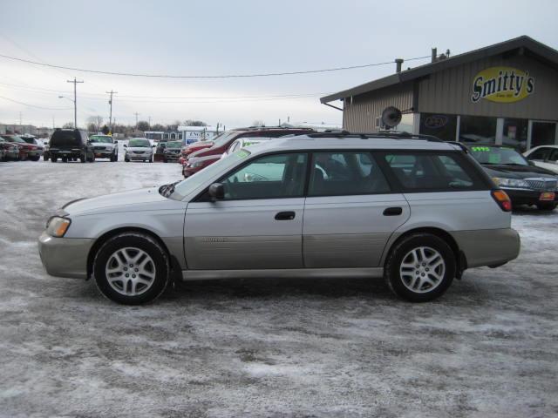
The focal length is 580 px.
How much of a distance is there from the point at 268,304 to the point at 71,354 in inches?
76.6

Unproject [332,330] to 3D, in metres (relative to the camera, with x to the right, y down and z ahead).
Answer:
(0.44, 1.01, 4.80)

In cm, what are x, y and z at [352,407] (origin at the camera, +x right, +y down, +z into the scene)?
(44, 118, 342)

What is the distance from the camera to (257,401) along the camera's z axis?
3.49 m

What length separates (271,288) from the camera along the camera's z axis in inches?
240

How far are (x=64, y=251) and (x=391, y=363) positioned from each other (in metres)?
3.10

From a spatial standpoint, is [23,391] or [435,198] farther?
[435,198]

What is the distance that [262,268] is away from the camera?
5.40m

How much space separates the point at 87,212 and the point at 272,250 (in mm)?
1758

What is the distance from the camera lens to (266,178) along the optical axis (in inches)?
221

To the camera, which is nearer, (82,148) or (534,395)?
(534,395)

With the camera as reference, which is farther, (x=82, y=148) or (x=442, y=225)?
(x=82, y=148)

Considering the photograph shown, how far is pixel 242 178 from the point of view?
5492mm

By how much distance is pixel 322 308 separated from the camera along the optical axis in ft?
17.7

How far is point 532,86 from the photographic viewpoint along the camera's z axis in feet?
69.3

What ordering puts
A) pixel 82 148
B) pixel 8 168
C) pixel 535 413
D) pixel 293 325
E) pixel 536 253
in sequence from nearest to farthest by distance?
pixel 535 413 < pixel 293 325 < pixel 536 253 < pixel 8 168 < pixel 82 148

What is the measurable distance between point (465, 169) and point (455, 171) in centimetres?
10

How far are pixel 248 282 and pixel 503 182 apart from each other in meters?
7.99

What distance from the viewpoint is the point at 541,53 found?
20.0m

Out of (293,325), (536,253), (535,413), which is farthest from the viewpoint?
(536,253)

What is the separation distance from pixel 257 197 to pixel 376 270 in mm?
1337

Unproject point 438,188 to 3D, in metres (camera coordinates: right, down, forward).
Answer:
(1.57, -0.20, 5.70)

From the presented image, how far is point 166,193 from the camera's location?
5.83 metres
